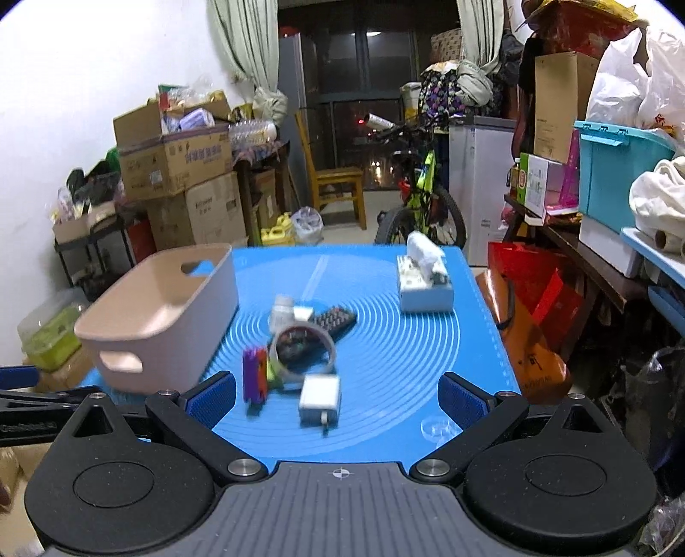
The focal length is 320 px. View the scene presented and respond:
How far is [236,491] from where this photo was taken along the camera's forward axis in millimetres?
49

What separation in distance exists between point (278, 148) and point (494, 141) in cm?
122.6

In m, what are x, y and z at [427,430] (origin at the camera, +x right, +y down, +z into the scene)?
(0.098, 0.143, 0.329)

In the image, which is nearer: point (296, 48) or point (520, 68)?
point (520, 68)

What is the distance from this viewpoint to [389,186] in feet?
10.91

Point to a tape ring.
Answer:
(305, 351)

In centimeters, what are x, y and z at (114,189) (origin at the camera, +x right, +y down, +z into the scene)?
(-98.8, -49.8, 107.8)

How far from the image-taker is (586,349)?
71.6 cm

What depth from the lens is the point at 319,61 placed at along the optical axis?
259.2 cm

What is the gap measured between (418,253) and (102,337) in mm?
506

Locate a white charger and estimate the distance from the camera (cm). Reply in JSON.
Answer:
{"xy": [320, 399], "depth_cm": 35.4}

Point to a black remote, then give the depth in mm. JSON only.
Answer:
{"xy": [336, 319], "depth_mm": 500}

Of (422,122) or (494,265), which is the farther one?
(422,122)

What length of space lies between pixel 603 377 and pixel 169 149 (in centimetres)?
156.1

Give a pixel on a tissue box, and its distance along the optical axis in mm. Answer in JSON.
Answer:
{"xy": [420, 282], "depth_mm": 514}

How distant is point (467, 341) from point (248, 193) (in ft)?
4.52

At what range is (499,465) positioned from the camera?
53 millimetres

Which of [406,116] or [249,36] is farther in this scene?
[406,116]

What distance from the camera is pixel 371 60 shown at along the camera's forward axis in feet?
8.40

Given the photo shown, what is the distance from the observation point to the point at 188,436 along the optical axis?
0.07 metres

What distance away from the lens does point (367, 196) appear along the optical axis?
10.148ft

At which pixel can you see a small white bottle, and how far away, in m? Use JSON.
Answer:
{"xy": [281, 315], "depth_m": 0.482}

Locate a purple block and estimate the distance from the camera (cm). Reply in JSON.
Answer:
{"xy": [254, 375], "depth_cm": 36.8}
